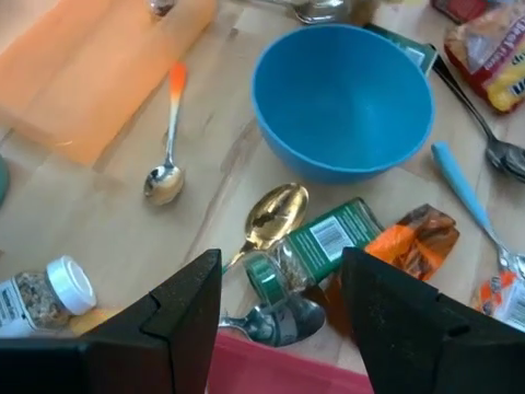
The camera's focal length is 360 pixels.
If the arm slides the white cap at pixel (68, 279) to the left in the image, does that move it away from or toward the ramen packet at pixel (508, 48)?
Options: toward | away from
away from
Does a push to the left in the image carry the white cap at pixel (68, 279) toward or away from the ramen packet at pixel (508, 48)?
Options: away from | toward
away from
